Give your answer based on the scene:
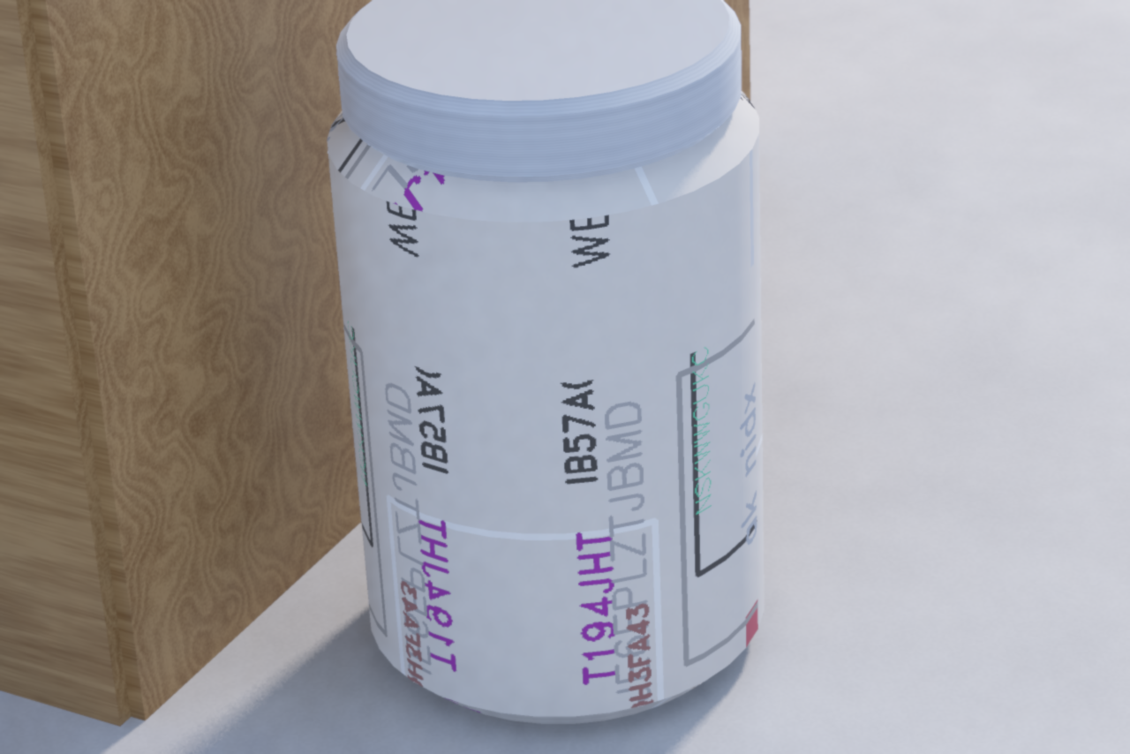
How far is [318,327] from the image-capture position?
0.571 meters

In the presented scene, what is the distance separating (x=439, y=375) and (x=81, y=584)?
0.083 m

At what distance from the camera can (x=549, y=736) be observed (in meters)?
0.532

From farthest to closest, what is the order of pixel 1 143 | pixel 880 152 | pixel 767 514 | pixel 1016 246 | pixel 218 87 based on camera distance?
pixel 880 152 > pixel 1016 246 > pixel 767 514 > pixel 218 87 > pixel 1 143

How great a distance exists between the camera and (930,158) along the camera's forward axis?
29.62 inches

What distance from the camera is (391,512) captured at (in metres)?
0.524

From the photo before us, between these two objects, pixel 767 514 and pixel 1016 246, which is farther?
pixel 1016 246

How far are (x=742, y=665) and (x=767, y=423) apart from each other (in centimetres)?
9.5

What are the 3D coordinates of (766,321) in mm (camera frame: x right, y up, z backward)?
(48, 13, -675)

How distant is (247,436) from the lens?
0.555 m

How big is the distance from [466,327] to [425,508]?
41mm

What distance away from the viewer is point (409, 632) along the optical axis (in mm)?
534

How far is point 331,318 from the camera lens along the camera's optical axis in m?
0.575

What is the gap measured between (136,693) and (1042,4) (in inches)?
16.32

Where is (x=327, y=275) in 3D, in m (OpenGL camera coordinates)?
(-0.048, 0.020, -0.571)

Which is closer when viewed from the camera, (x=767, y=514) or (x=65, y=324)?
(x=65, y=324)

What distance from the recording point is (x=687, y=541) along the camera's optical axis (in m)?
0.518

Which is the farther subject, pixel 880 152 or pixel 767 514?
pixel 880 152

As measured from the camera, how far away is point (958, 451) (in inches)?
24.33

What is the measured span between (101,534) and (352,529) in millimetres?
87

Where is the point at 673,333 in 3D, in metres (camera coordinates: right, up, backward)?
(0.019, 0.008, -0.496)

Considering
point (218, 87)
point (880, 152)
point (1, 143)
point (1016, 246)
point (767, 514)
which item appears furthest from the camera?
point (880, 152)

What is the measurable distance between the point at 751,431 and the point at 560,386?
0.161 ft
